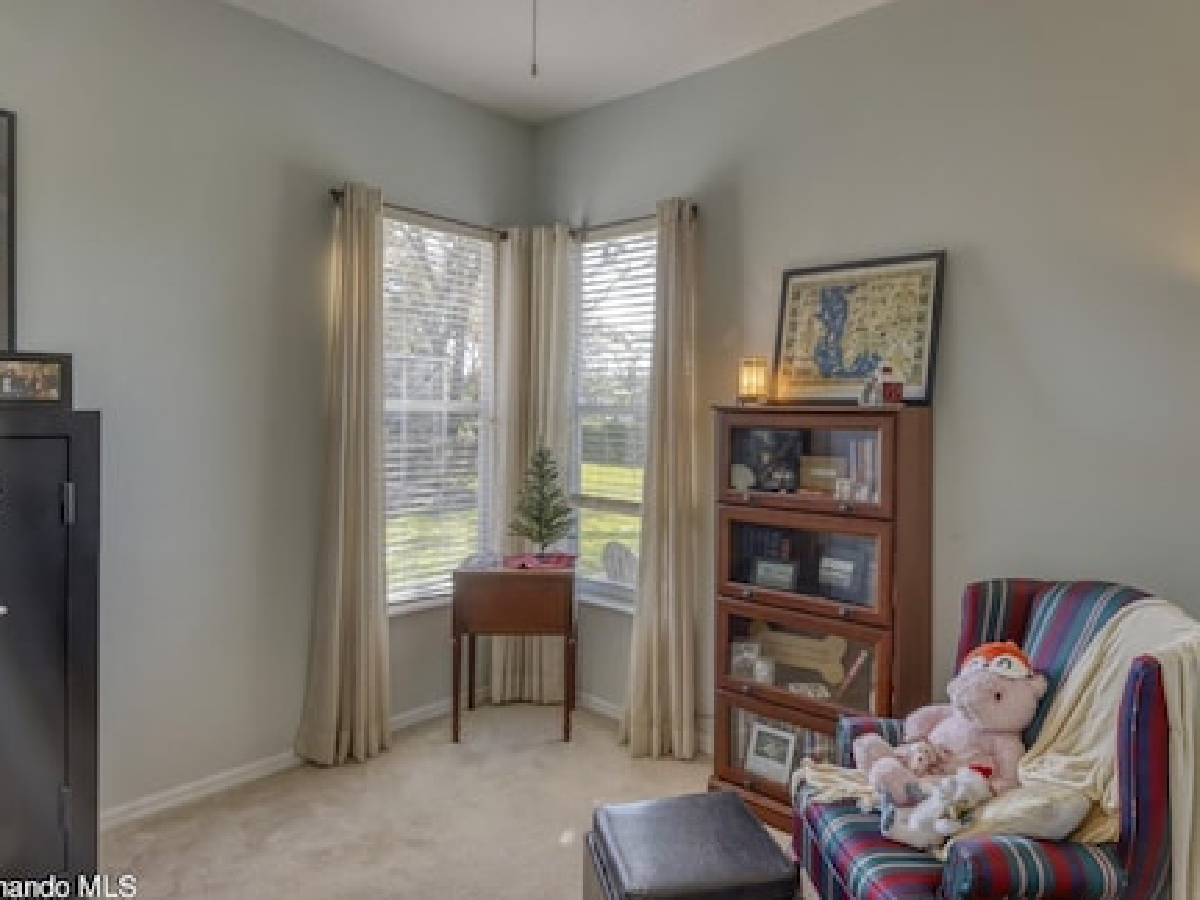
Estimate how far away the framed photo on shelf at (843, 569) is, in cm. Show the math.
Endpoints: (846, 534), (846, 603)
True size ≈ 23.9 cm
Apparent size = 603 - 534 = 69 px
Focal length ≈ 770 px
Distance from the camera = focal length * true size / apparent size = 770 * 23.9 / 69 = 266.7 cm
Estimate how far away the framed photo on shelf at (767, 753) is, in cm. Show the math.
Endpoints: (746, 745), (796, 761)
True size ≈ 19.3 cm
Apparent size = sqrt((796 - 746)^2 + (761 - 745)^2) = 52 px
Distance from the camera = focal length * true size / apparent size = 770 * 19.3 / 52 = 285.8 cm
